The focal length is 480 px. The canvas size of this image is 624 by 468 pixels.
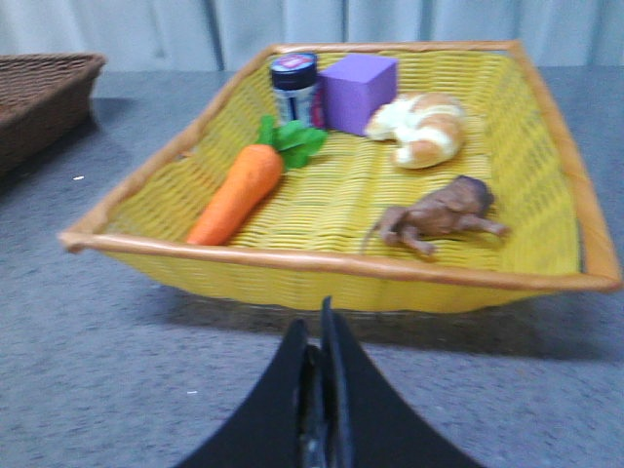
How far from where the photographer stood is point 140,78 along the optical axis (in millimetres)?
747

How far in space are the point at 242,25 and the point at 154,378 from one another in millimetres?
571

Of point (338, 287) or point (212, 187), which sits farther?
point (212, 187)

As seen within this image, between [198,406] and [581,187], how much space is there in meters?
0.25

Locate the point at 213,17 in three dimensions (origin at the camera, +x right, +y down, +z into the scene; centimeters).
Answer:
(-14.0, -30.1, 70.7)

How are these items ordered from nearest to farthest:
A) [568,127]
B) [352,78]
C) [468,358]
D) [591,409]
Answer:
1. [591,409]
2. [468,358]
3. [352,78]
4. [568,127]

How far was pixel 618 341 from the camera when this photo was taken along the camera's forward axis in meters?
0.28

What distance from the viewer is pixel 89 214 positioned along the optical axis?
0.29 meters

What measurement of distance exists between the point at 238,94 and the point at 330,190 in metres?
0.15

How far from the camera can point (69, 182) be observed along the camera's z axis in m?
0.48

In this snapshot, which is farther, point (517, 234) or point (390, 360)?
point (517, 234)

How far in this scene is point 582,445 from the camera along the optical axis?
0.752 feet

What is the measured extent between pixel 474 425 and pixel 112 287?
253mm

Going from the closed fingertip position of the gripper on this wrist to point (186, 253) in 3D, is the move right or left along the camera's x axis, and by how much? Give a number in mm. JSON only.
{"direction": "left", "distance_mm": 67}

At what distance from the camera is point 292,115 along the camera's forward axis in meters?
0.47

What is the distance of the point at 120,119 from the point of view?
61.7cm

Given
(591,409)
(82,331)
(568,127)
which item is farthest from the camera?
(568,127)

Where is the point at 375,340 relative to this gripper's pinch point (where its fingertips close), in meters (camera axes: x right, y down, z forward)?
(0.037, 0.039, 0.173)

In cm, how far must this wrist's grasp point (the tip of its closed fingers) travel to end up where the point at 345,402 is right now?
4.0

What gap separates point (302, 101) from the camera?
1.510 feet

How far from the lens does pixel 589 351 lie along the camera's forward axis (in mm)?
273

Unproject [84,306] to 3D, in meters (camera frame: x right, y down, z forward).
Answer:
(-0.154, 0.058, 0.332)

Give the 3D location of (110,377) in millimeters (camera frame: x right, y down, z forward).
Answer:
(-115, 90, 280)

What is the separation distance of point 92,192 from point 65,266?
0.376 ft

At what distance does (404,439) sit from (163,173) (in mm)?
326

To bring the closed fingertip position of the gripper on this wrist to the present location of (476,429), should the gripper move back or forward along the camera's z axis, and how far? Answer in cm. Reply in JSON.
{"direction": "forward", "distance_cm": 12.3}

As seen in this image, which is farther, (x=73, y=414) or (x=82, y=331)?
(x=82, y=331)
